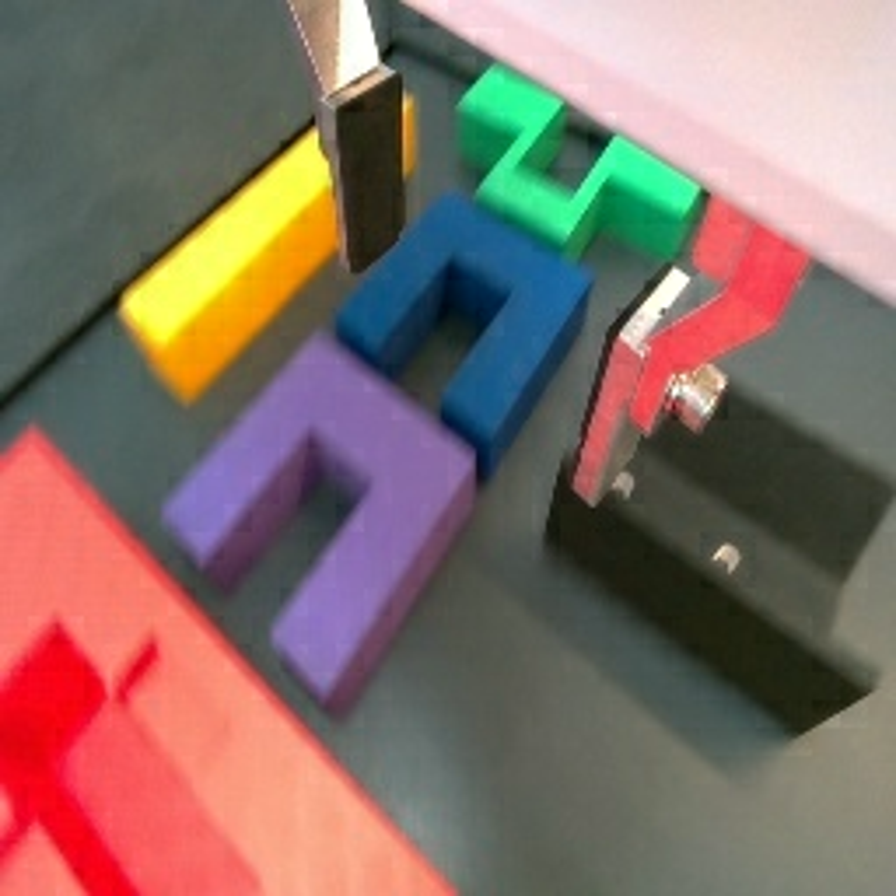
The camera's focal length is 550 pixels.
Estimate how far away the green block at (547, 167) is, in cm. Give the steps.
Actual size ≈ 15.9 cm
Edge pixels: (460, 115), (679, 248)
Apparent size = √((679 − 460)² + (248 − 115)²) = 256 px
Distance = focal length × actual size ÷ apparent size = 550 × 15.9 ÷ 256 = 34.2 cm
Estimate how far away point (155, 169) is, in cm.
34.2
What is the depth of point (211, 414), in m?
0.30
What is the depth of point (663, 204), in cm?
32.3
